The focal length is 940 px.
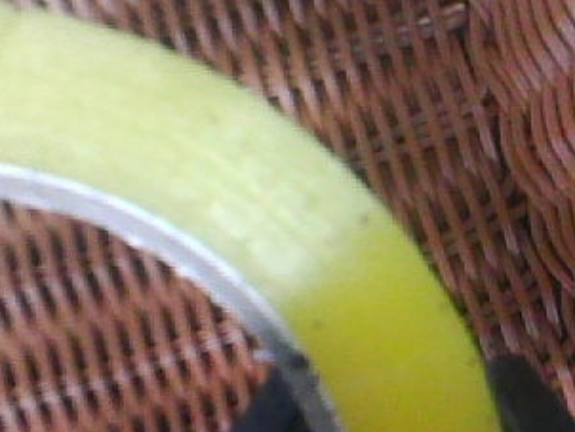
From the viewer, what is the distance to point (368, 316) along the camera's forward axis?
0.090 m

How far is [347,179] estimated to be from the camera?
93 millimetres

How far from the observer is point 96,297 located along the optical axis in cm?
21.2

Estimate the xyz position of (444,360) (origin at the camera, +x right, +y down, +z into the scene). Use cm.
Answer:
(1.6, 1.4, 9.3)

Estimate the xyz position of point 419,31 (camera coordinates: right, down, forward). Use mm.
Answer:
(28, -40, 200)

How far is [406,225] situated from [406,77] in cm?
3.2

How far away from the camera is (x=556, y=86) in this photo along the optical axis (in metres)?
0.177

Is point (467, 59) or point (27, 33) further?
point (467, 59)

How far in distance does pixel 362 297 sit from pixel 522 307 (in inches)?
4.48

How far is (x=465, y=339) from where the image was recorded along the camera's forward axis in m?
0.095

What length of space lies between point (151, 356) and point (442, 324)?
5.01 inches

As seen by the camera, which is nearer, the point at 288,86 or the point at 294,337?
the point at 294,337

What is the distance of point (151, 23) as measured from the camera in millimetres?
210

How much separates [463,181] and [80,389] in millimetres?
95

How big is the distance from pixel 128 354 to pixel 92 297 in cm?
1.5

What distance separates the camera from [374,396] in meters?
0.090

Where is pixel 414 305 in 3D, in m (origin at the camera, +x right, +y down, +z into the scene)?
(0.013, 0.009, 0.092)

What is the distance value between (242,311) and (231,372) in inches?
4.75

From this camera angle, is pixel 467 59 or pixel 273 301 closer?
pixel 273 301

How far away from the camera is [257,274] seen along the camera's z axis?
0.289 feet

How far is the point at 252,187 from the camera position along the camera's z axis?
0.293 ft
